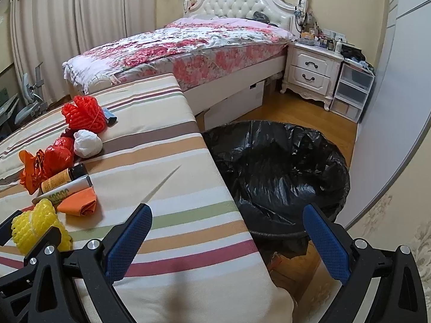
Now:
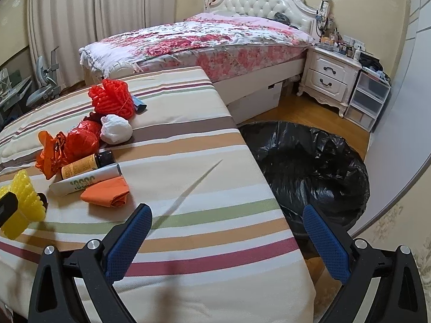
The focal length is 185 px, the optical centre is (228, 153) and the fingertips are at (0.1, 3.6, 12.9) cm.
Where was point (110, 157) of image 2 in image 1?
[81, 170]
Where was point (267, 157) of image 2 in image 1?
[242, 158]
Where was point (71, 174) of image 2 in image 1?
[49, 188]
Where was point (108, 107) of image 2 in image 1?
[80, 123]
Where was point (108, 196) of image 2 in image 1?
[78, 206]
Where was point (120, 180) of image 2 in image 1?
[89, 191]
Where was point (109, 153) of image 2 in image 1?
[81, 167]
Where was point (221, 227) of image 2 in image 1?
[180, 231]
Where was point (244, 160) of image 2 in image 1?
[203, 164]
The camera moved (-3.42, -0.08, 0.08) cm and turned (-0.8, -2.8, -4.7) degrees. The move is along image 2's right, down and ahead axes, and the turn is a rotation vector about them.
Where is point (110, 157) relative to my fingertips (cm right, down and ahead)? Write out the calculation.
Same point in image 1: (81, 170)
Lens distortion: too large to triangulate
Depth ≈ 17.1 cm
Right of the camera ≈ -12.8 cm
Down from the camera ≈ 0.4 cm
Offset = (right, down, depth) - fingertips = (-12.8, 0.4, 17.1) - (0.1, 3.6, 12.9) = (-12.9, -3.2, 4.2) cm
Would the fingertips close on that exact spot? no
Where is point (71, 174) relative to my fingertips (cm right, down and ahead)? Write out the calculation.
Same point in image 1: (49, 188)
Lens distortion: too large to triangulate
Depth ≈ 14.4 cm
Right of the camera ≈ -17.0 cm
Down from the camera ≈ 2.3 cm
Offset = (right, down, depth) - fingertips = (-17.0, 2.3, 14.4) - (0.1, 3.6, 12.9) = (-17.1, -1.3, 1.5) cm
Would the fingertips close on that exact spot? no
